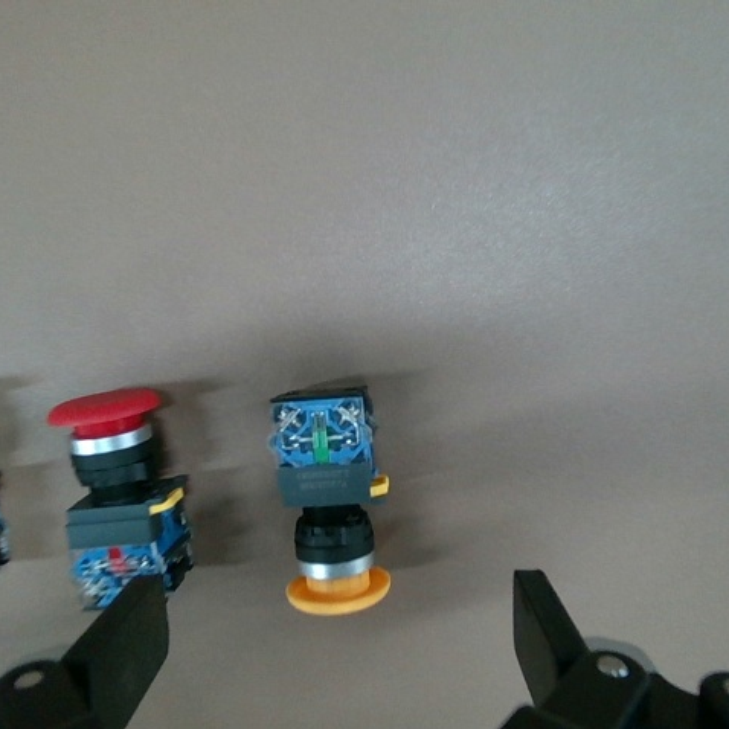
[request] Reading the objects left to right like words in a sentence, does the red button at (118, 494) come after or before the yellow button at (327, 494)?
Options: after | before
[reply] before
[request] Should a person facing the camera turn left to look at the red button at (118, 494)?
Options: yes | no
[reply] no
